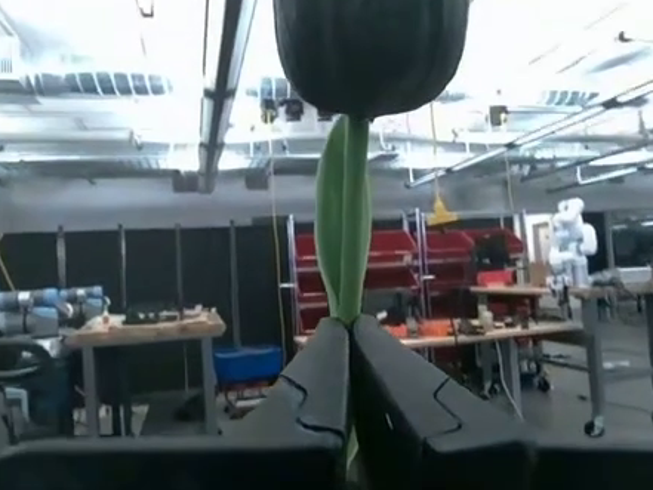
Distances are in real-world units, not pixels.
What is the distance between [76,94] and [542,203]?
4594 millimetres

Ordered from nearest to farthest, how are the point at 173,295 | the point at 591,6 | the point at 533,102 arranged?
the point at 591,6 → the point at 173,295 → the point at 533,102

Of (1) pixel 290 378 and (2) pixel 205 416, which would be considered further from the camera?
(2) pixel 205 416

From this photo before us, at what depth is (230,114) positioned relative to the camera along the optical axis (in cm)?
335.8

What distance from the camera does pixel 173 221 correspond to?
458.0 centimetres

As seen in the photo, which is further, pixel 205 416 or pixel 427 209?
pixel 427 209

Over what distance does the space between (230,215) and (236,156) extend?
582 mm

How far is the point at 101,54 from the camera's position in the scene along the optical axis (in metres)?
3.494

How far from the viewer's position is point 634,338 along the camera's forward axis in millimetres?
4082

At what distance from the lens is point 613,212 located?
17.359 ft

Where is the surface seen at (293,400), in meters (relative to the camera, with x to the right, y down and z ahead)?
(-0.005, 0.022, 0.066)

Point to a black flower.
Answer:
[370,43]

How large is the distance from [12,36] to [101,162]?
142.6cm

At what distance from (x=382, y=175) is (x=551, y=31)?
1.923m

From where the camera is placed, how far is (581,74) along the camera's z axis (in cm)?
448.4

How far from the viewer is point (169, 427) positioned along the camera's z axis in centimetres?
269.5

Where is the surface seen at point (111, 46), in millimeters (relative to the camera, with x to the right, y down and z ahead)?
(-1566, -1444, 3422)

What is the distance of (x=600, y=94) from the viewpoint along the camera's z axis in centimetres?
481.3
